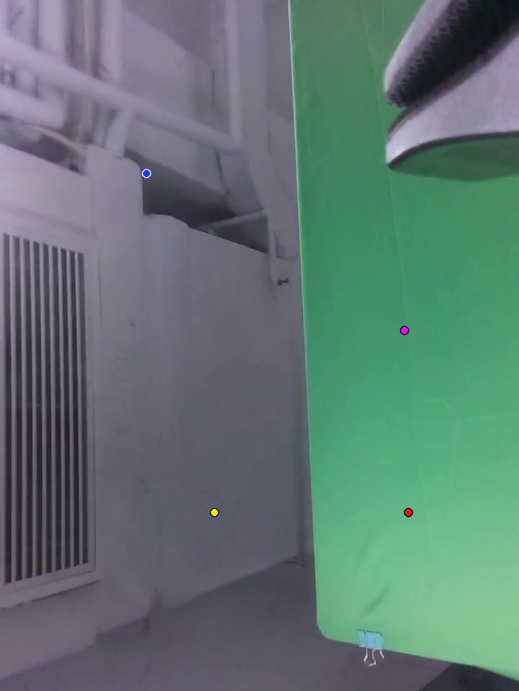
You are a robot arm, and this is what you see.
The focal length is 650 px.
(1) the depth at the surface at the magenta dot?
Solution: 62.2 centimetres
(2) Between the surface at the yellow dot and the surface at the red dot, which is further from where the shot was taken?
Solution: The surface at the yellow dot
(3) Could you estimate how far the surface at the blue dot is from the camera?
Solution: 121.7 centimetres
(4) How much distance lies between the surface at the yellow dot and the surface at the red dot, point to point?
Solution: 66.3 centimetres
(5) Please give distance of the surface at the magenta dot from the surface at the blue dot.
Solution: 75.1 centimetres
